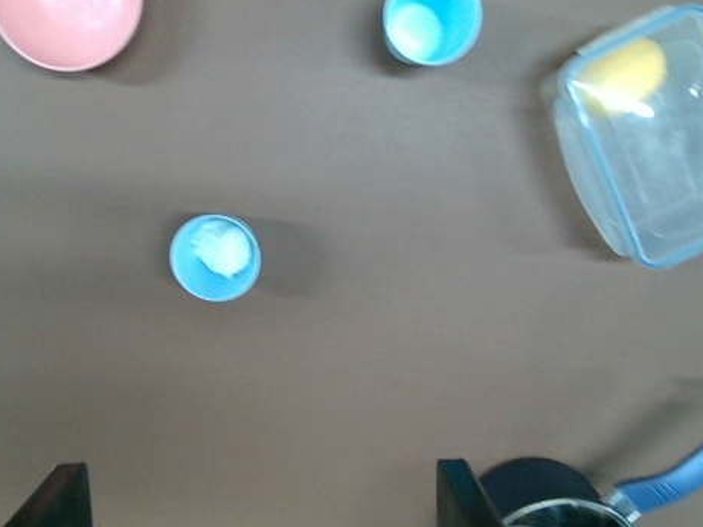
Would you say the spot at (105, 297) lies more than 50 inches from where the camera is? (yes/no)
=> no
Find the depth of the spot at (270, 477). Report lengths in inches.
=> 25.2 inches
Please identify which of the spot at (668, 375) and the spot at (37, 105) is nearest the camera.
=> the spot at (37, 105)
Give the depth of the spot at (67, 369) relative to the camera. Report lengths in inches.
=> 23.6 inches
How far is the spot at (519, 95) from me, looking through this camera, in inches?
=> 22.7 inches
